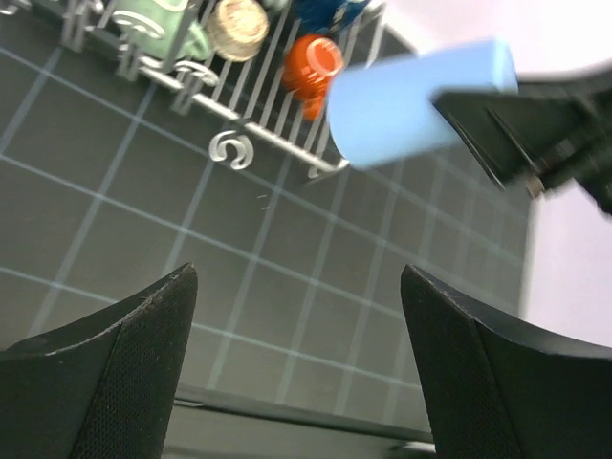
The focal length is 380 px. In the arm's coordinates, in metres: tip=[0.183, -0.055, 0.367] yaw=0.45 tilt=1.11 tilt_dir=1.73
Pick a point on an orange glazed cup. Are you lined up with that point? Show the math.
Orange glazed cup: pixel (313, 61)
Where the gripper would land if lowered vertically: (152, 285)
Gap right in the picture ≈ 0.163 m
Gap up in the picture ≈ 0.287 m
Picture right, in the arm's axes = (cos(yaw), sin(yaw)) = (cos(0.45), sin(0.45)) = (0.900, 0.435)
Picture up, in the arm's axes = (-sin(yaw), cos(yaw)) = (-0.435, 0.900)
Move = gap right × picture right + gap up × picture up = 0.163 × (0.900, 0.435) + 0.287 × (-0.435, 0.900) = (0.022, 0.329) m
Target = tip + move = (0.183, -0.055) + (0.022, 0.329) = (0.205, 0.274) m
Distance to move = √(0.022² + 0.329²) = 0.330 m
Lined up (within 0.02 m)? 0.330 ≥ 0.02, so no
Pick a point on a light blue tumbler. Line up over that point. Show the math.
Light blue tumbler: pixel (383, 119)
Where the gripper would land if lowered vertically: (152, 285)
Gap right in the picture ≈ 0.114 m
Gap up in the picture ≈ 0.123 m
Picture right, in the arm's axes = (cos(yaw), sin(yaw)) = (cos(0.45), sin(0.45)) = (0.900, 0.435)
Picture up, in the arm's axes = (-sin(yaw), cos(yaw)) = (-0.435, 0.900)
Move = gap right × picture right + gap up × picture up = 0.114 × (0.900, 0.435) + 0.123 × (-0.435, 0.900) = (0.049, 0.160) m
Target = tip + move = (0.183, -0.055) + (0.049, 0.160) = (0.232, 0.105) m
Distance to move = √(0.049² + 0.160²) = 0.167 m
Lined up to begin with (within 0.02 m)? 0.167 ≥ 0.02, so no
